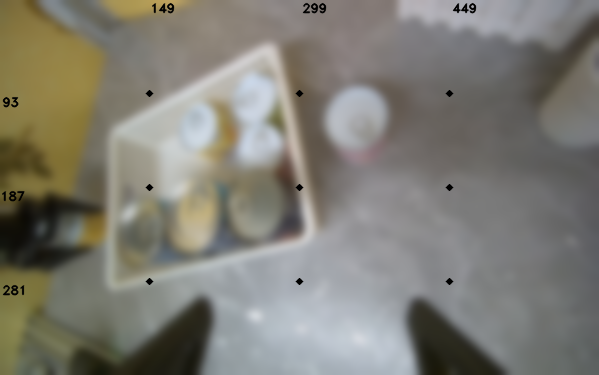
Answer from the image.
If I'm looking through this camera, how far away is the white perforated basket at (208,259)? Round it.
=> approximately 27 cm
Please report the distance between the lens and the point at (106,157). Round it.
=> approximately 51 cm
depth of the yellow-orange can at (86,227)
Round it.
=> approximately 41 cm
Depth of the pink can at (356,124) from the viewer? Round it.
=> approximately 25 cm
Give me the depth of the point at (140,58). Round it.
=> approximately 53 cm
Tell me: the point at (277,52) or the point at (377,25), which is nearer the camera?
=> the point at (277,52)
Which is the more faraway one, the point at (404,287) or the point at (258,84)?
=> the point at (258,84)
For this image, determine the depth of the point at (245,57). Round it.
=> approximately 30 cm
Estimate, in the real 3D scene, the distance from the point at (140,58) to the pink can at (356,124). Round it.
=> approximately 59 cm
